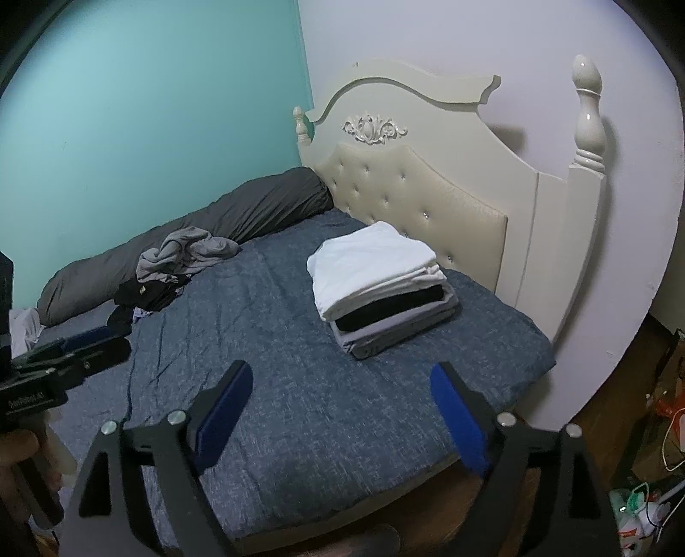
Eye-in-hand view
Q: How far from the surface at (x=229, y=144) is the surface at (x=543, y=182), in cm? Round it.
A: 143 centimeters
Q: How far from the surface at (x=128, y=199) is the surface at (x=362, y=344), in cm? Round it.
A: 145 centimeters
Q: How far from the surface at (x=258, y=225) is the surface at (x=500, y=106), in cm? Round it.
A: 105 centimeters
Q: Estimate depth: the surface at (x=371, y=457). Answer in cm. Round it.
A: 35 centimeters
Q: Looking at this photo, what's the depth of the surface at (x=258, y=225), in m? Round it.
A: 1.14 meters
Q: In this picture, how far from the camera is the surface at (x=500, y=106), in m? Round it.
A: 0.41 meters
